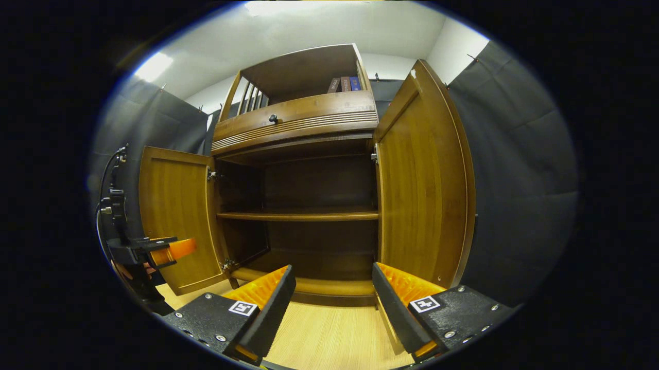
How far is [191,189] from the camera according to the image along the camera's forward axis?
0.384m

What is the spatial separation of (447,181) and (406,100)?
122mm

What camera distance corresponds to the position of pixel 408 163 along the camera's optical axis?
7.61 inches

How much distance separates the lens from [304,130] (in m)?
0.406

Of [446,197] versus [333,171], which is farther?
[333,171]

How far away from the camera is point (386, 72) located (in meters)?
0.927

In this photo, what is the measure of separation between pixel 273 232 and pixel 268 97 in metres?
0.932

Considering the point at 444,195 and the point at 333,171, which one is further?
the point at 333,171

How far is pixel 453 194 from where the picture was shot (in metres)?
0.103

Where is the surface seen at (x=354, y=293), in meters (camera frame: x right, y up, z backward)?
(0.074, -0.361, -0.407)

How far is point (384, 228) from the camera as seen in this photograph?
331 mm

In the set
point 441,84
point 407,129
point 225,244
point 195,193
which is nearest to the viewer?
point 441,84

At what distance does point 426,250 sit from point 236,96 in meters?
1.659

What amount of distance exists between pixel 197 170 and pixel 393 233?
586 mm

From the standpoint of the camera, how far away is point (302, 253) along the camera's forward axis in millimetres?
788

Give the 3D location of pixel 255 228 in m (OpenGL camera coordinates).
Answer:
(-0.370, -0.220, -0.733)

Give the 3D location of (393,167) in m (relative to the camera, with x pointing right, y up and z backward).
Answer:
(0.105, 0.040, -0.260)

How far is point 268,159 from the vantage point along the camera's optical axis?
0.621 m

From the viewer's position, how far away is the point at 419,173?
16.5 centimetres

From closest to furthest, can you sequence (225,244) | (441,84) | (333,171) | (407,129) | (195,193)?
(441,84) < (407,129) < (195,193) < (225,244) < (333,171)

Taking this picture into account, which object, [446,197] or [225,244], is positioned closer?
[446,197]

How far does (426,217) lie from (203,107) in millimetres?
2023

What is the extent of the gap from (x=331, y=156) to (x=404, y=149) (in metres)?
0.556
